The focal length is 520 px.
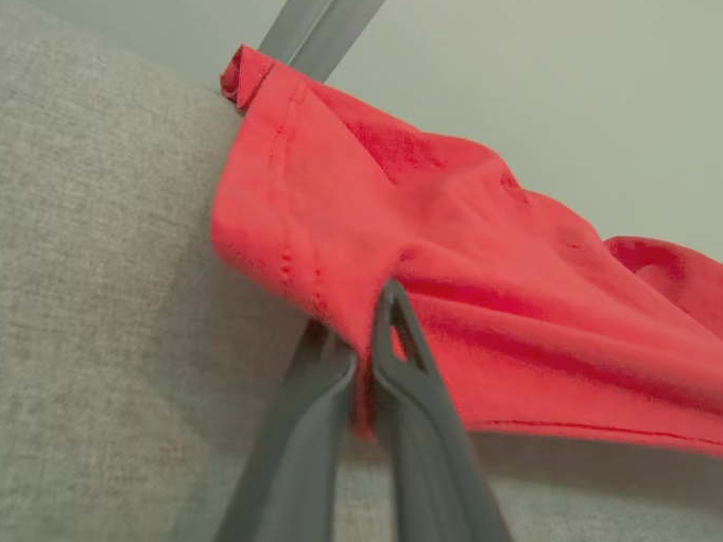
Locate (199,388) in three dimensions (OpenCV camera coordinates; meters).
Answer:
(-0.036, 0.026, 0.113)

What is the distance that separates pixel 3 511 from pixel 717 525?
0.257 meters

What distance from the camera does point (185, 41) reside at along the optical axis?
0.479 metres

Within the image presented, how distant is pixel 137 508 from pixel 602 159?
687mm

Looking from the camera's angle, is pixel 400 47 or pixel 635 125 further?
pixel 635 125

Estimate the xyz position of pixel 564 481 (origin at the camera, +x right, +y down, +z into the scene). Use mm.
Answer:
(66, 69, 171)

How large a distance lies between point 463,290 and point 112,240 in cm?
10.0

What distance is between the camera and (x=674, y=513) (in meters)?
0.199

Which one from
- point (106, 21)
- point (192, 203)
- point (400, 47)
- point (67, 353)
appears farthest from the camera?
point (400, 47)

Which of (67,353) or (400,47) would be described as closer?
(67,353)

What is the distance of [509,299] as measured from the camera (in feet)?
0.549

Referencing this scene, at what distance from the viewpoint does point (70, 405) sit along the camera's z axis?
9.5 centimetres

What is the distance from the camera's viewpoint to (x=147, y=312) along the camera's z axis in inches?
4.60

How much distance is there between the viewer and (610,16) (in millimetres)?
515

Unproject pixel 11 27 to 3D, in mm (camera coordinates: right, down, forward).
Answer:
(-106, -74, 151)

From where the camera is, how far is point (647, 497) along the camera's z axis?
194 mm

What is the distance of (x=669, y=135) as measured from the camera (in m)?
0.640

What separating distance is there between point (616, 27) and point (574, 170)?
185 mm

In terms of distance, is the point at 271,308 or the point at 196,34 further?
the point at 196,34

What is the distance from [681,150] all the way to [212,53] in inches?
22.67

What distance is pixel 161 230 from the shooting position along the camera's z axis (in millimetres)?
135

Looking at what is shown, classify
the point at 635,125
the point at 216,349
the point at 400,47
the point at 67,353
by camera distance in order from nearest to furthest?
the point at 67,353
the point at 216,349
the point at 400,47
the point at 635,125

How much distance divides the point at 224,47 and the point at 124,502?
0.478 meters
